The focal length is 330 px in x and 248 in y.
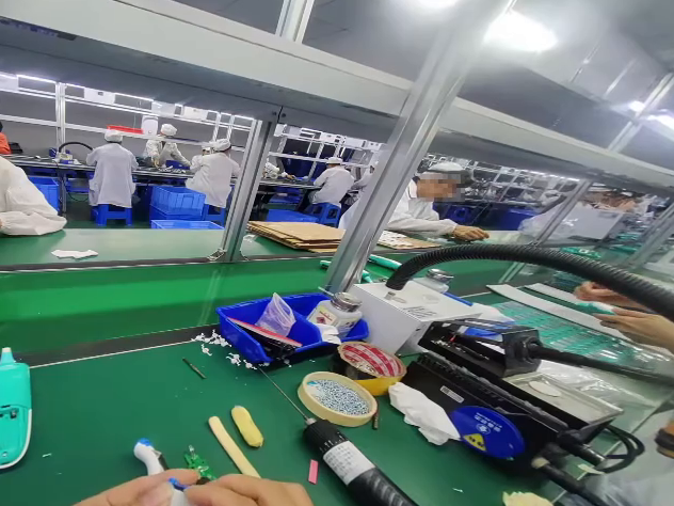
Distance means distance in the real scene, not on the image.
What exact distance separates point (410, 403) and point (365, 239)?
313mm

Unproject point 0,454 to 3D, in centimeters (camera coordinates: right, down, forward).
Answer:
(-25.0, 21.8, 17.2)

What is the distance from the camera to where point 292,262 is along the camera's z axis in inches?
40.85

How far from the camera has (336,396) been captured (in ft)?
1.431

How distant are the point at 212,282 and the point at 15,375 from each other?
639 mm

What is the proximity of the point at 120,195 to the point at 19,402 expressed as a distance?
3.152 metres

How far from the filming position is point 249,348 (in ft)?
1.519

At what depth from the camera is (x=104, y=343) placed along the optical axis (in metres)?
0.365

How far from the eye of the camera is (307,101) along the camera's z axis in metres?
0.728

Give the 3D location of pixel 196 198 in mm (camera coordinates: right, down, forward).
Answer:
(-1306, -748, 3113)

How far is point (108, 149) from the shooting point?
254.8 centimetres

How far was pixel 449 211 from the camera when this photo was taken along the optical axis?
9.290 m

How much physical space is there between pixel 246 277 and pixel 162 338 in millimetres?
528

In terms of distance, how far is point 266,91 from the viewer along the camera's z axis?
2.157ft

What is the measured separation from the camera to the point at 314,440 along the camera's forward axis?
33.8cm

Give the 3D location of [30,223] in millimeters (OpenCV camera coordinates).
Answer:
(-747, -115, 633)
